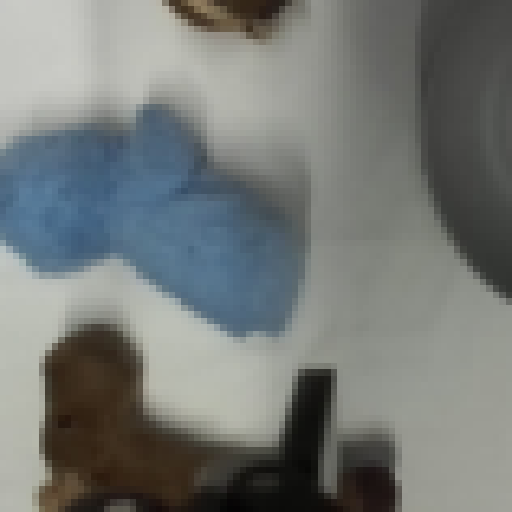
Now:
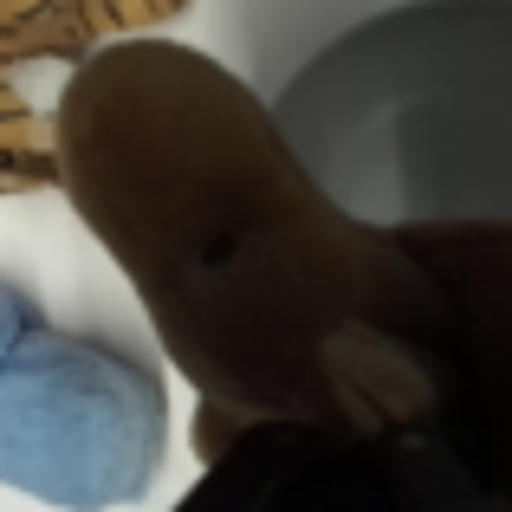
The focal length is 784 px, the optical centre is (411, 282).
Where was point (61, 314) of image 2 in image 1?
[222, 157]
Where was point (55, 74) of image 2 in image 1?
out of view
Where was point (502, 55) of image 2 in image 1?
out of view
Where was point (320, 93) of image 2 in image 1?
out of view
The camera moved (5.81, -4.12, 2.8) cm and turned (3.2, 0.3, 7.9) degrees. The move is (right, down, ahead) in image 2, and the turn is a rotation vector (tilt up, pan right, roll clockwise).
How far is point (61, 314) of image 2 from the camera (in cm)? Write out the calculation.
Same point in image 1: (222, 157)
Lens distortion: small
Corrected for the turn = (222, 157) rotated by (-3.2, -0.3, -7.9) degrees = (207, 228)
Disparity in x = 207 - 61 = 146 px
Pixels from centre = 207 - 411 = -204 px
Depth = (focal length * move right - pixels from centre * move ahead) / disparity = (784 * 5.81 - (-204) * 2.8) / 146 = (4555.04 - (-571.2)) / 146 = 5126.24 / 146 = 35.1 cm
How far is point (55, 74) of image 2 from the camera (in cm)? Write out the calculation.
Same point in image 1: out of view, so can't triangulate
Depth by eye ≈ 28.4 cm
